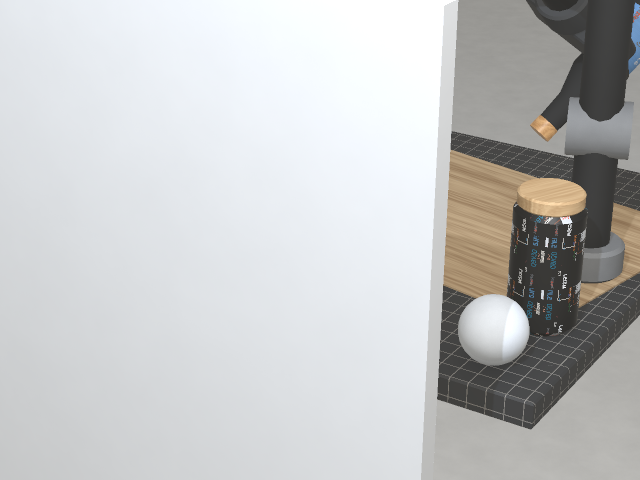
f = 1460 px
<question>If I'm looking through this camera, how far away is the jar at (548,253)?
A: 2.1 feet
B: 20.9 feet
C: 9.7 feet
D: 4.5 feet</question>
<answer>D</answer>
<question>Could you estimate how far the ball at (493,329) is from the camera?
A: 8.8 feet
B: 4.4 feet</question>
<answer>B</answer>
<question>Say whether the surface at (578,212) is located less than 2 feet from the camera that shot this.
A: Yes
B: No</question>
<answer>B</answer>
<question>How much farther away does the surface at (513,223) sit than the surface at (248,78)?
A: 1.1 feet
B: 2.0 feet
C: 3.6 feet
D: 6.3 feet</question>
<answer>A</answer>
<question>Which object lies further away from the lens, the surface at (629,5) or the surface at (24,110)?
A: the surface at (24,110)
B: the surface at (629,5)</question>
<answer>B</answer>
